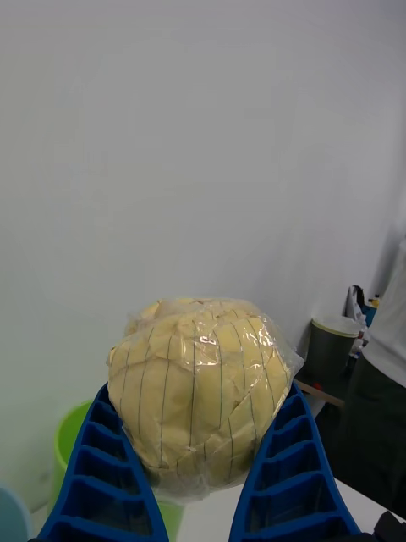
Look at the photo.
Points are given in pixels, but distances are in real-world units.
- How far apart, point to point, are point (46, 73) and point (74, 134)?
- 6.7 centimetres
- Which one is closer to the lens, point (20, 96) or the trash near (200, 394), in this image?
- the trash near (200, 394)
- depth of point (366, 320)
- 212.9 centimetres
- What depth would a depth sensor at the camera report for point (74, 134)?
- 40.4 centimetres
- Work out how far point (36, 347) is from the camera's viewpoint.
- 43.9 centimetres
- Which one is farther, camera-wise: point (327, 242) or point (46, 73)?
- point (327, 242)
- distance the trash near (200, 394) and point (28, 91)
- 38.8 centimetres
